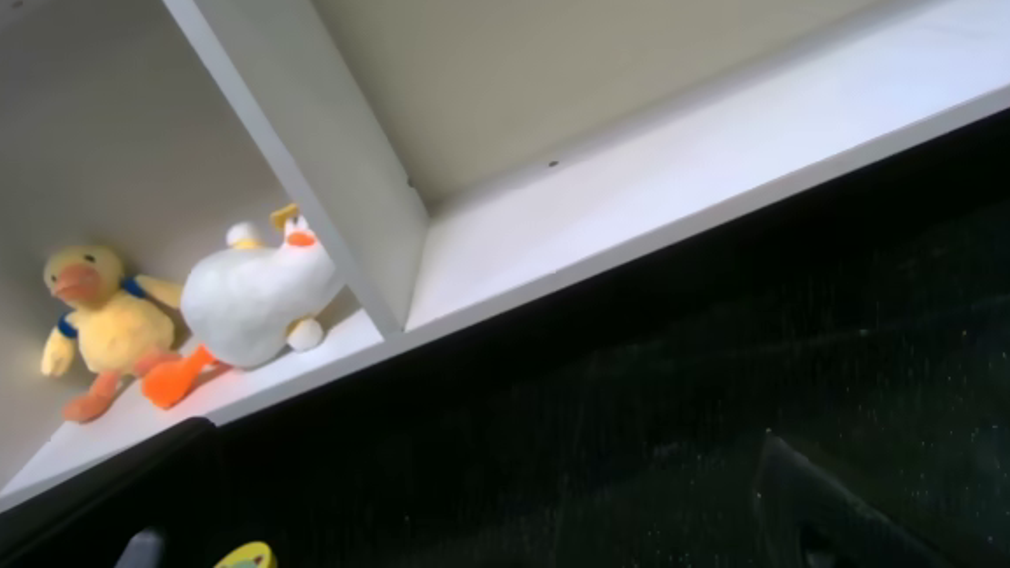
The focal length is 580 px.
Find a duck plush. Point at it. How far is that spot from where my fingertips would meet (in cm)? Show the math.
Where the fingertips would meet: at (497, 434), depth ≈ 9.9 cm
Duck plush: at (116, 325), depth ≈ 45.4 cm
Ahead = object depth - fingertip depth = 45.4 - 9.9 = 35.5 cm
Right of the fingertips ≈ -30.2 cm
Down from the fingertips ≈ 2.3 cm
Distance = √(ahead² + right² + down²) = √(35.5² + (-30.2)² + 2.3²) = 46.7 cm
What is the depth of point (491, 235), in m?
0.403
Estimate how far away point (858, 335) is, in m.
0.303
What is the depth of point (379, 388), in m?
0.465
